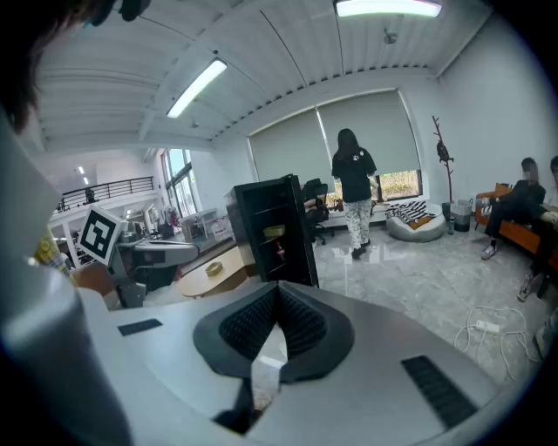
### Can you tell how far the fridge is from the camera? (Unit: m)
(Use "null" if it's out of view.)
About 0.93 m from the camera.

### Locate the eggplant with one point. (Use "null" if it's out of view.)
null

